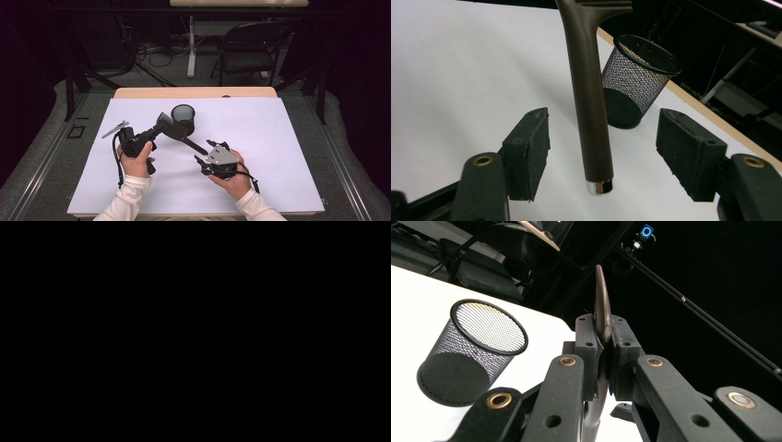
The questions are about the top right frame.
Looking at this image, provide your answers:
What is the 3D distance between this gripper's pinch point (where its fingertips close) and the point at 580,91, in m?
0.021

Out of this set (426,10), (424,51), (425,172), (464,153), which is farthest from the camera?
(426,10)

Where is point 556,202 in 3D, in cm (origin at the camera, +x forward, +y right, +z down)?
(17.7, -2.6, 8.1)

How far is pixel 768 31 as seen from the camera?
93.4 centimetres

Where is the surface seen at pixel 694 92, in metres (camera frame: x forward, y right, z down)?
(1.743, 0.942, -0.154)

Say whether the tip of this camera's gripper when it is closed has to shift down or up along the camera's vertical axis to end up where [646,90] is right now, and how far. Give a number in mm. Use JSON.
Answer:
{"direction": "up", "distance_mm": 29}

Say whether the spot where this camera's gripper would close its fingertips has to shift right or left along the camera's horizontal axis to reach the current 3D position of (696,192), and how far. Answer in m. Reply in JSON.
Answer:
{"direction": "right", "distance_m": 0.031}

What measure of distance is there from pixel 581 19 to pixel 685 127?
0.265 ft

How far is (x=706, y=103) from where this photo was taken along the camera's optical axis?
5.730 ft

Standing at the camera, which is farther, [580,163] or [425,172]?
[580,163]

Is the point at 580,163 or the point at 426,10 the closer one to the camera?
the point at 580,163

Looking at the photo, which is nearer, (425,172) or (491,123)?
(425,172)

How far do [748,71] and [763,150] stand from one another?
4.645 ft

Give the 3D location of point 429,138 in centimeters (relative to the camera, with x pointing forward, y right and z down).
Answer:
(18.0, -14.2, 2.6)

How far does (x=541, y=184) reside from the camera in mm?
183

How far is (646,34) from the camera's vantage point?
6.003 feet

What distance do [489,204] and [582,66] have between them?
8.3 centimetres

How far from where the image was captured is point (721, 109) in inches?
63.11

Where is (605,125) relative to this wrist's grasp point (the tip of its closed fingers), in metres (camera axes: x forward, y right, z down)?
(0.007, 0.003, 0.003)

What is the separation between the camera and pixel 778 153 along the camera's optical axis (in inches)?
31.70

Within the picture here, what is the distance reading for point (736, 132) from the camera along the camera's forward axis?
16.38 inches

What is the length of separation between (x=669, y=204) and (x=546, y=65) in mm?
260

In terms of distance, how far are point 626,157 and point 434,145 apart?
0.644 ft

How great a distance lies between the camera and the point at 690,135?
7.5 centimetres

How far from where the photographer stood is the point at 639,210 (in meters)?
0.197

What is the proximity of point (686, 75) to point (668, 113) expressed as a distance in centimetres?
169.1

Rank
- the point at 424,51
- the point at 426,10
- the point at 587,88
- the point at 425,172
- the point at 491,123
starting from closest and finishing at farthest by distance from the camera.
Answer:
the point at 587,88 → the point at 425,172 → the point at 491,123 → the point at 424,51 → the point at 426,10
